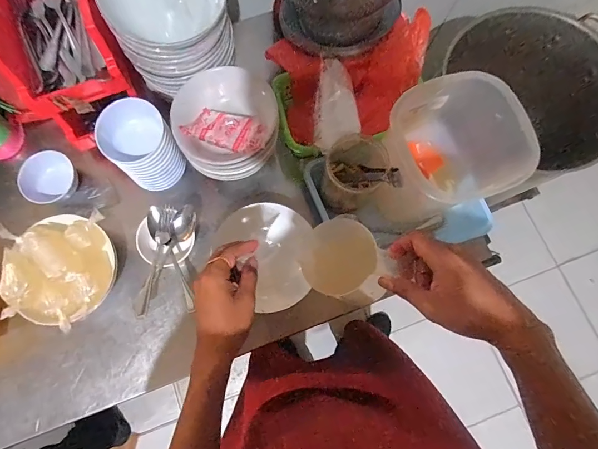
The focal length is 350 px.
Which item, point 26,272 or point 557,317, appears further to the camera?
point 557,317

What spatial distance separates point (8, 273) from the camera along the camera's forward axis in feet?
1.573

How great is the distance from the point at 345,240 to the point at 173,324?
0.312m

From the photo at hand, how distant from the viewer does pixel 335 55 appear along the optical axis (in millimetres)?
610

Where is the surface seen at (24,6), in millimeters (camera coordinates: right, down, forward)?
(-404, -319, 472)

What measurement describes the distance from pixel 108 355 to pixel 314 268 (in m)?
0.370

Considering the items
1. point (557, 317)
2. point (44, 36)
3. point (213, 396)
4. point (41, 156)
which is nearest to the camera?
point (213, 396)

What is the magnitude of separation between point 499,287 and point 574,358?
181.0cm

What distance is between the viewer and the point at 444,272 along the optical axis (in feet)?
1.154

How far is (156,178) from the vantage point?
1.713 ft

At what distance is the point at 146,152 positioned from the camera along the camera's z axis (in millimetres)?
479

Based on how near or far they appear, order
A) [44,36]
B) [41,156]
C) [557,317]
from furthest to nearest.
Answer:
[557,317] → [41,156] → [44,36]

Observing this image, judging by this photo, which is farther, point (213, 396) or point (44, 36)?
point (44, 36)

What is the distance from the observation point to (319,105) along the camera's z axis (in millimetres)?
582

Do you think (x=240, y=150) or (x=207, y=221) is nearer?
(x=240, y=150)

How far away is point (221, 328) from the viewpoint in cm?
36.5

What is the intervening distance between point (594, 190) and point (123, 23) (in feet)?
6.587

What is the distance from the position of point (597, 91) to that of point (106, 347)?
1104mm

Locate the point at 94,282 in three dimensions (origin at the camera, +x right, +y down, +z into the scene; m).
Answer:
(-0.320, 0.091, 0.514)

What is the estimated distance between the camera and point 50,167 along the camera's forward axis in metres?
0.556

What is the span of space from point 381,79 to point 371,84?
18mm

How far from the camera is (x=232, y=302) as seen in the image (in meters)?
0.373

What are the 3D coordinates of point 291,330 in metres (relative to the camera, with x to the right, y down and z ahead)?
(-0.013, 0.157, 0.515)
